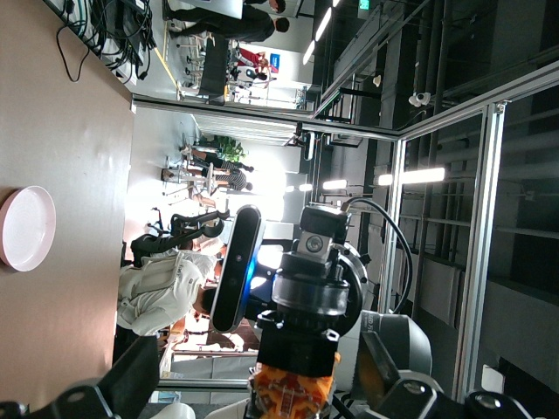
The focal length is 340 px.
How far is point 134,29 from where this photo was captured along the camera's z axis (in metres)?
1.16

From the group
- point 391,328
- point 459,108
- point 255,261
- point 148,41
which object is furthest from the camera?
point 148,41

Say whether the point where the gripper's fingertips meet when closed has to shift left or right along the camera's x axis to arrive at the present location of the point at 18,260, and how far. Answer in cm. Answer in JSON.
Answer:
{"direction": "left", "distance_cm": 55.7}

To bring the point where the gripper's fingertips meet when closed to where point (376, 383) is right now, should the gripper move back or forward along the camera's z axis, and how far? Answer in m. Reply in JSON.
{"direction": "back", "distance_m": 0.043}

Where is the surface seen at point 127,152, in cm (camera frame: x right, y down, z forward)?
(-65.1, -25.6, 142.0)

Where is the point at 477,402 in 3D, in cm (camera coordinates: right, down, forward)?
(5.5, 5.4, 9.5)

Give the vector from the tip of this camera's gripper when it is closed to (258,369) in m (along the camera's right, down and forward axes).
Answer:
(-0.005, 0.035, 0.046)

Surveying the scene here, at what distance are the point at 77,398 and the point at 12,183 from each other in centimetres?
77.6

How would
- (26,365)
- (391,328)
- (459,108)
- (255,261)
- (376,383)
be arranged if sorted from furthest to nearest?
(459,108)
(26,365)
(391,328)
(255,261)
(376,383)

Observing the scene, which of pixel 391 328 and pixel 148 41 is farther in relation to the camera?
pixel 148 41

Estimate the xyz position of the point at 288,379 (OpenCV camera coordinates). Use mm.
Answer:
(4, 98, 199)

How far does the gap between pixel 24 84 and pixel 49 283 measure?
1.601 feet

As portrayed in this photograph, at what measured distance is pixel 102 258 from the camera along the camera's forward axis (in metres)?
1.23

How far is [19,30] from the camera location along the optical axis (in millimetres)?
672

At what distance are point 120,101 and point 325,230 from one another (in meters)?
1.29

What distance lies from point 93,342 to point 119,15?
3.687ft

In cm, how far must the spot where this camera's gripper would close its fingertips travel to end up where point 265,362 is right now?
4.8

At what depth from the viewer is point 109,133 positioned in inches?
46.87

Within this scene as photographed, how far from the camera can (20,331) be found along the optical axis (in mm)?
763

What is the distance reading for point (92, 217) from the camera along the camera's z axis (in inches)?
43.65

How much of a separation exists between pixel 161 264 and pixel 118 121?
904 mm

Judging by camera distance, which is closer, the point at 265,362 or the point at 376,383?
the point at 376,383

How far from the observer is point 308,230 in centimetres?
22.3

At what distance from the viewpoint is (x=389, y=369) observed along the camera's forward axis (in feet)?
0.38

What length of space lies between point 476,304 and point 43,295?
3.718 ft

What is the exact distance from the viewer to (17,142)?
2.278 feet

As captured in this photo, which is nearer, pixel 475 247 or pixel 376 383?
pixel 376 383
